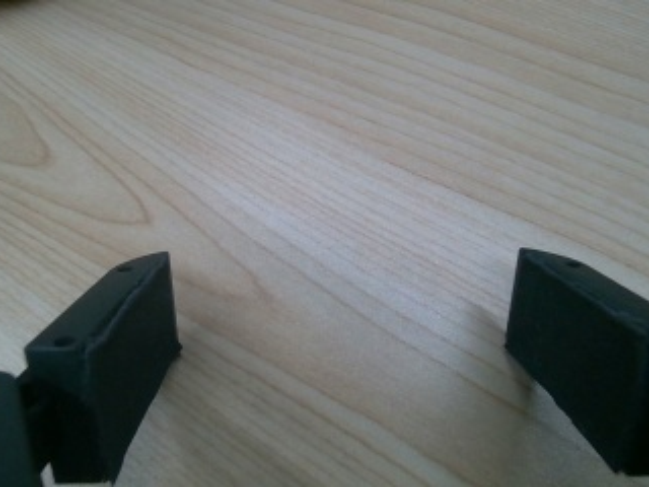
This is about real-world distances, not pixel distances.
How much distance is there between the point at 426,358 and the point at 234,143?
0.081 m

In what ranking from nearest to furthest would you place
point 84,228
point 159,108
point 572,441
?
point 572,441 < point 84,228 < point 159,108

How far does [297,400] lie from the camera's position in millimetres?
97

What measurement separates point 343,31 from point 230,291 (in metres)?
0.106

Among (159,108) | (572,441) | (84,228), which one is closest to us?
(572,441)

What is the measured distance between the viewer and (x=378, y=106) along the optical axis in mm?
141

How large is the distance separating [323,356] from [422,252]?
38 mm

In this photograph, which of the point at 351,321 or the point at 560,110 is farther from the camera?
the point at 560,110

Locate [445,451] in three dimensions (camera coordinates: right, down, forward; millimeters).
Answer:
(25, 44, 93)

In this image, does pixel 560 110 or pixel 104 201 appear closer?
pixel 104 201

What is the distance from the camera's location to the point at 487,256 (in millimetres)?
116

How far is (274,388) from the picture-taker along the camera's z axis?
98 millimetres

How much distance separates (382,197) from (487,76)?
0.063 metres

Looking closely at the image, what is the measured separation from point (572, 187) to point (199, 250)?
10.6cm

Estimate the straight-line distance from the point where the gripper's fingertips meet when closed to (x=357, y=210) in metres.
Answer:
0.019

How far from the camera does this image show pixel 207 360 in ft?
0.329

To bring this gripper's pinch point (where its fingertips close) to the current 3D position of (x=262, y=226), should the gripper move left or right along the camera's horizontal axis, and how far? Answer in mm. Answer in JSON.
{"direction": "left", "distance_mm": 21}

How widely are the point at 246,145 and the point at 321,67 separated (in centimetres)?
4.1

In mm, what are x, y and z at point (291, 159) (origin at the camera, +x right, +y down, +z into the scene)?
(-10, -25, 130)

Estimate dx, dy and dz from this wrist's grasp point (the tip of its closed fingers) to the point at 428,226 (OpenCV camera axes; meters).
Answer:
(0.024, -0.011, 0.008)

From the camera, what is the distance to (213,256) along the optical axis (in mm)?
113

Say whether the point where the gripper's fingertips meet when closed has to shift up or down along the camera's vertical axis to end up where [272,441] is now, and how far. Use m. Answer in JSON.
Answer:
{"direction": "down", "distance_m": 0.035}

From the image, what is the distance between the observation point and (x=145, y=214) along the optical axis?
0.389ft

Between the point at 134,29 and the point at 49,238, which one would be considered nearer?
the point at 49,238

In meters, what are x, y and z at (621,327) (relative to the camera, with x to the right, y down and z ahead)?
(0.041, 0.012, 0.063)

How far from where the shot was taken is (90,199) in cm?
12.0

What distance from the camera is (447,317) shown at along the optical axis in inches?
4.25
